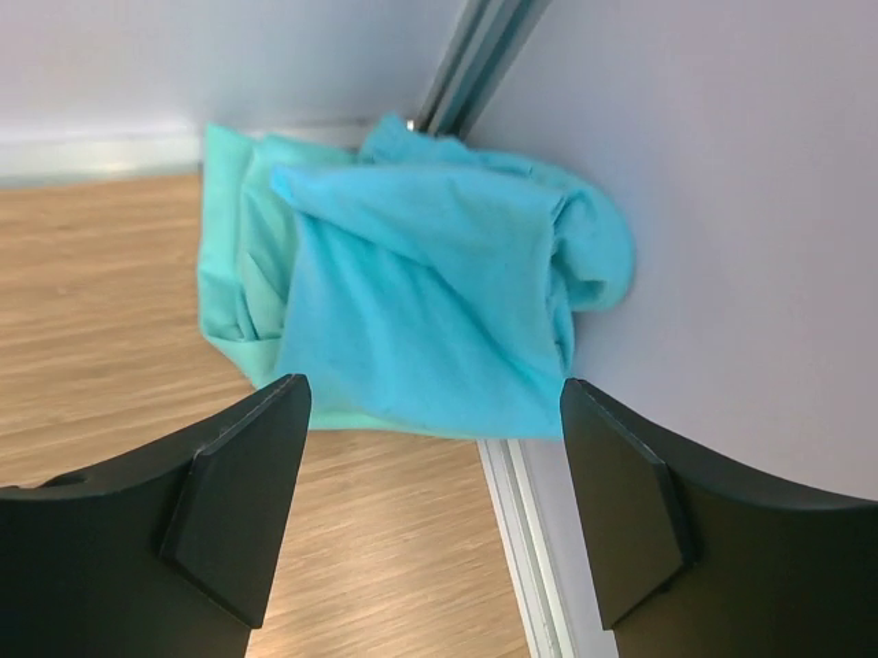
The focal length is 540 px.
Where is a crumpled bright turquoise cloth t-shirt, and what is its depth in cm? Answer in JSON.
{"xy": [425, 295], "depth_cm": 31.6}
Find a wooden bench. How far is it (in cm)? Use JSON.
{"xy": [96, 329], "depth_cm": 31.6}
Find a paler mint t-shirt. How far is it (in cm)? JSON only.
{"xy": [231, 309], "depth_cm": 32.4}
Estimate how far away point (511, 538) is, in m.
0.361
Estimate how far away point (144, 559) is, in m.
0.070
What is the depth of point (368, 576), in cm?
33.0
